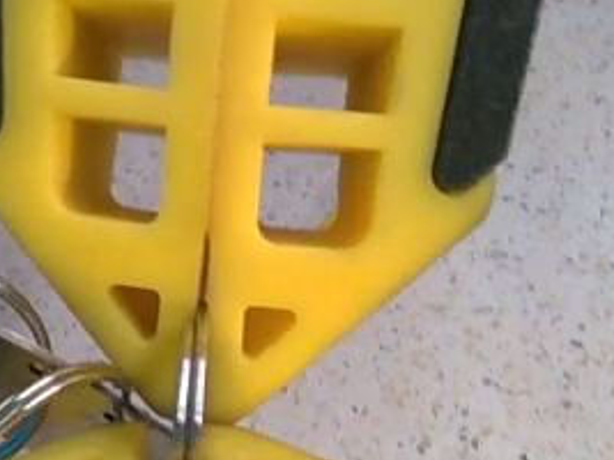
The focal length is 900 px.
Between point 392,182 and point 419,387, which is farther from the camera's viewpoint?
point 419,387

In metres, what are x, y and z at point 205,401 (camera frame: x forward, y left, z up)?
(0.088, 0.010, -0.016)

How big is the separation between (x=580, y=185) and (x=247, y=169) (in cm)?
29.6

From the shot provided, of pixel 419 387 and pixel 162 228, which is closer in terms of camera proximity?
pixel 162 228

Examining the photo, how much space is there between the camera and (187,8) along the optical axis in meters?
0.073

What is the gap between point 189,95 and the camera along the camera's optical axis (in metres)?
0.076

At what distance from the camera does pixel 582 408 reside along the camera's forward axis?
290 millimetres

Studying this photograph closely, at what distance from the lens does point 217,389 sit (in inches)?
3.49

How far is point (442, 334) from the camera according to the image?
1.001ft

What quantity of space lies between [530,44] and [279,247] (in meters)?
0.027

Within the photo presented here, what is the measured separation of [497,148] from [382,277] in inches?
0.61

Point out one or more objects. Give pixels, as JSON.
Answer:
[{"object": "thin silver metal keyring", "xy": [192, 392]}]

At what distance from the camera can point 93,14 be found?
7.7 centimetres

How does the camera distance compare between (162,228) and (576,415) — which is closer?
(162,228)

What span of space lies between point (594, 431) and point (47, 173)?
240mm

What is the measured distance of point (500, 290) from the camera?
31.9cm

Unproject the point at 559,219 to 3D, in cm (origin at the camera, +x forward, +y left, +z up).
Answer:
(34.3, -9.0, 0.5)

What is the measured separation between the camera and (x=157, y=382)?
8.8 centimetres
